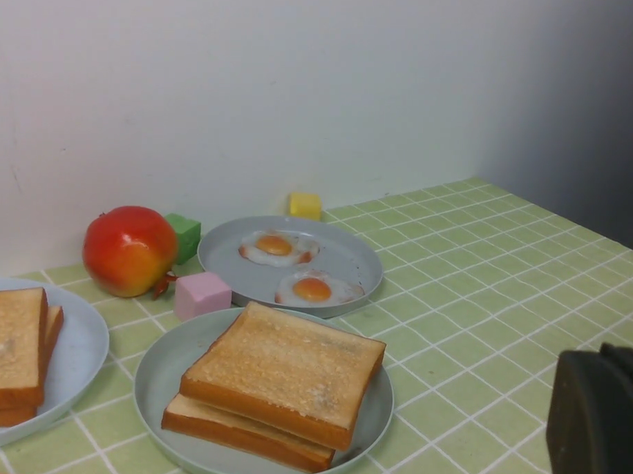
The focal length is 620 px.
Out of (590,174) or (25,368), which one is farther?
(590,174)

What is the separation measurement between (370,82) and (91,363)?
0.454m

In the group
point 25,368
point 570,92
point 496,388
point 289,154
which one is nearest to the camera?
point 25,368

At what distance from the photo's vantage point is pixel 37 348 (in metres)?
0.432

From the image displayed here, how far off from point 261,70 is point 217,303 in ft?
0.830

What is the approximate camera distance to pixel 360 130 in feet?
2.539

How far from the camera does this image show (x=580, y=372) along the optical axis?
102 millimetres

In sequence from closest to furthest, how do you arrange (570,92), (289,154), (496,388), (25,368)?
(25,368)
(496,388)
(289,154)
(570,92)

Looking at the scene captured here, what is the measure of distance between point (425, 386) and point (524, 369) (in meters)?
0.110

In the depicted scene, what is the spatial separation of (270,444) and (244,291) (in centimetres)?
20.2

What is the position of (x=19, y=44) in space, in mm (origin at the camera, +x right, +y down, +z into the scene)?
(-228, -149, 499)

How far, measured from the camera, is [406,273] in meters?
0.707

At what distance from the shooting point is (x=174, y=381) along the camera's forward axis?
0.493 meters

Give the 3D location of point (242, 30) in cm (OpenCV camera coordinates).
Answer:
(-7.1, -20.0, 61.2)

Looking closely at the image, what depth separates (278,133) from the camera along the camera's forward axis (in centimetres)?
69.7

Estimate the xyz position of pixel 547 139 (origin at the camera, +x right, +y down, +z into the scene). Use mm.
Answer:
(402, -171, 1067)

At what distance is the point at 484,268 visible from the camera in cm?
74.7

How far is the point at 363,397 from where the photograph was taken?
482 mm

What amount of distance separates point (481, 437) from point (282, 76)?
0.409m

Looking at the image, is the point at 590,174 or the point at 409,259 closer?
the point at 409,259

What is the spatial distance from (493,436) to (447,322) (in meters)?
0.152

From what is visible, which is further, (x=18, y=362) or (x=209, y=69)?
(x=209, y=69)

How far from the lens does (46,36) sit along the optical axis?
508 mm
